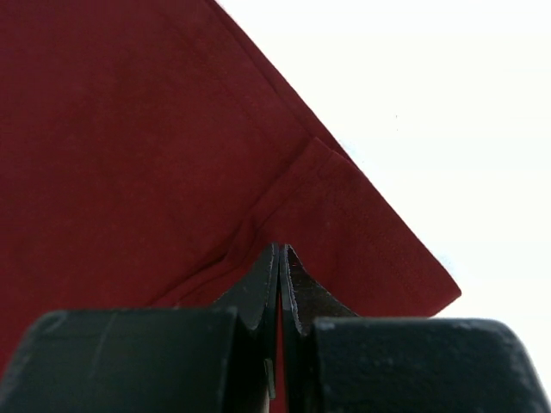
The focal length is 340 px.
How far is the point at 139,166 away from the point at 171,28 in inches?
2.80

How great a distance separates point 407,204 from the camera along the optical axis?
185 millimetres

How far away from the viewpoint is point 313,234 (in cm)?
18.5

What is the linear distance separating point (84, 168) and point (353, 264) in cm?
15.4

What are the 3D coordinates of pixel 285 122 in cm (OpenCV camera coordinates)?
(0.1, -4.6, 17.6)

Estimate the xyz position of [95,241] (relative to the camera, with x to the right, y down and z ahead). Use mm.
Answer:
(-102, 16, 184)

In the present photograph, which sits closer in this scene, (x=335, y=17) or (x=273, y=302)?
(x=273, y=302)

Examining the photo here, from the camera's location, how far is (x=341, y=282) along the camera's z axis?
0.19 metres

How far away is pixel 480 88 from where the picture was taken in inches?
6.89

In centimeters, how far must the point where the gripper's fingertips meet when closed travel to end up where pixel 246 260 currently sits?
4.4

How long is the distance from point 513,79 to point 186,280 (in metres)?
0.20

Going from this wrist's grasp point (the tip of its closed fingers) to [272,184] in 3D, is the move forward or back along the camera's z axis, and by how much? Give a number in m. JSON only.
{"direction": "forward", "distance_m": 0.032}

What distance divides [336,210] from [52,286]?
0.16 m

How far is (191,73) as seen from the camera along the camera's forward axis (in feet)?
0.56

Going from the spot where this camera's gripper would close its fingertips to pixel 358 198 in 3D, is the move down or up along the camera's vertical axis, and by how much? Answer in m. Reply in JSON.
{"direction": "up", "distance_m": 0.025}

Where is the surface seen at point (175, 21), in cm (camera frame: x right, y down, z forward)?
(-5.3, -9.5, 16.6)

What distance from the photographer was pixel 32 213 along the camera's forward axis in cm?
18.0

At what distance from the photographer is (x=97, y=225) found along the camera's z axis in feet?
0.60

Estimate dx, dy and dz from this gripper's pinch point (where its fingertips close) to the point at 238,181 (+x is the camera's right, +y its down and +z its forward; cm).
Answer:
(-2.2, -3.4, 3.1)

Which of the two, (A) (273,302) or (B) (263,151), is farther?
(B) (263,151)

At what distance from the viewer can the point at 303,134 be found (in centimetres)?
17.7

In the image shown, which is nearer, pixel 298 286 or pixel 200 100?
pixel 298 286

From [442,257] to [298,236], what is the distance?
83mm

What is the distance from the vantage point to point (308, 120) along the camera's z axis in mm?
176

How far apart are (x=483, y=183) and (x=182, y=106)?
0.17 meters
